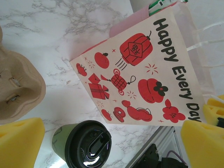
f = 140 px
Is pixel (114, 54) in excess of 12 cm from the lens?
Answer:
Yes
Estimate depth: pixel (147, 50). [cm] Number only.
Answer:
22.1
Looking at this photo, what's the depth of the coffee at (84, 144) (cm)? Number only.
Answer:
21.6
